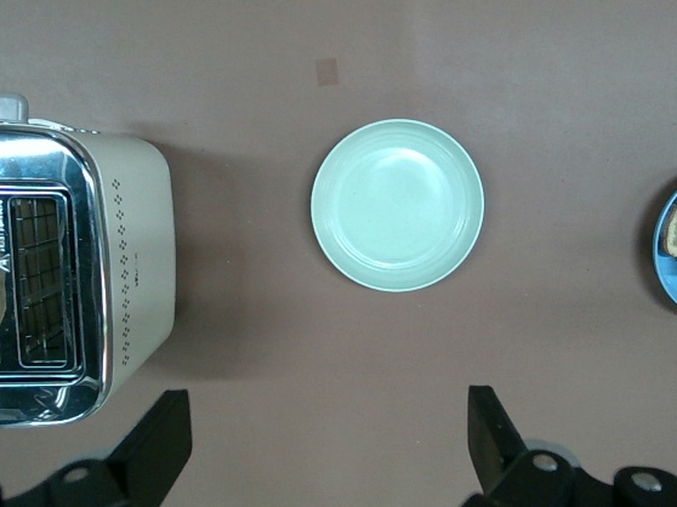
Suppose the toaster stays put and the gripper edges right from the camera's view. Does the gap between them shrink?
no
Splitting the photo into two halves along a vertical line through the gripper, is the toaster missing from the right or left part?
right
